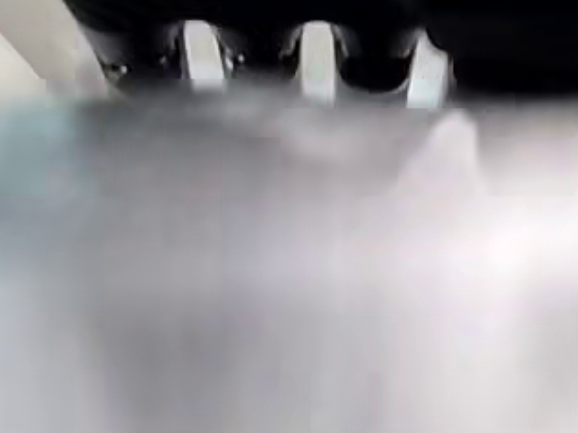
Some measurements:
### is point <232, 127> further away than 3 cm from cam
Yes

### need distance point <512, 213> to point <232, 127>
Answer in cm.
My estimate is 3.3 cm.

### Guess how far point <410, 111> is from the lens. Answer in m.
Point <410, 111> sits about 0.068 m away.

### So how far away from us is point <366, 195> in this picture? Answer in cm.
Maybe 6.3 cm.

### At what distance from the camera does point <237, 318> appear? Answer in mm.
59 mm, roughly.

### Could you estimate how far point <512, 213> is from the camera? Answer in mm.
Roughly 59 mm from the viewpoint.

